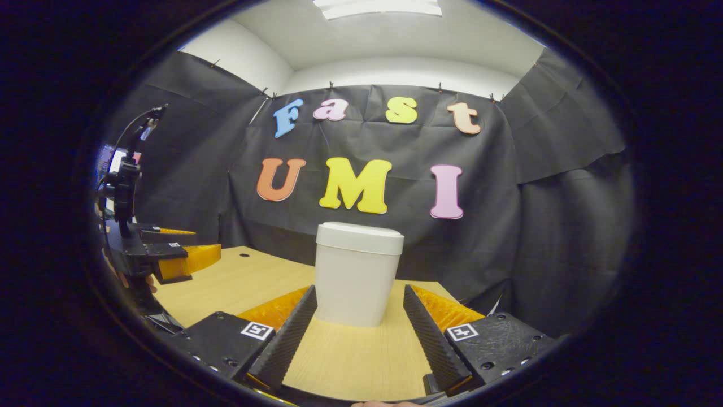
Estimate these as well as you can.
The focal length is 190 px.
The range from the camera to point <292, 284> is 61.5 cm.
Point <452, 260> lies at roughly 79.4 cm from the camera.
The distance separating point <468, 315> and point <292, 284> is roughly 68.3 cm.
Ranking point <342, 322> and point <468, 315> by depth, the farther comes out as point <342, 322>.
